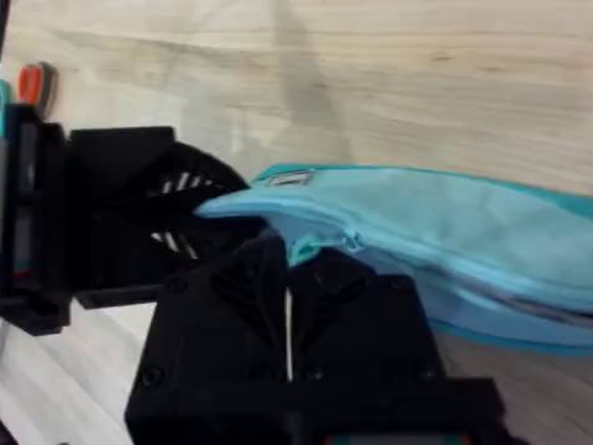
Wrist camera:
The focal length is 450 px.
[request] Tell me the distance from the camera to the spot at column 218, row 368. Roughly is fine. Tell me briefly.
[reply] 115 millimeters.
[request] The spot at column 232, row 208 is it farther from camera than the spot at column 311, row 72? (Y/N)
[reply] N
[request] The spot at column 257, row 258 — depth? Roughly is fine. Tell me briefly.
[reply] About 159 millimeters.
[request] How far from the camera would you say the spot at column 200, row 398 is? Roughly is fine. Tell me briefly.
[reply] Around 102 millimeters.
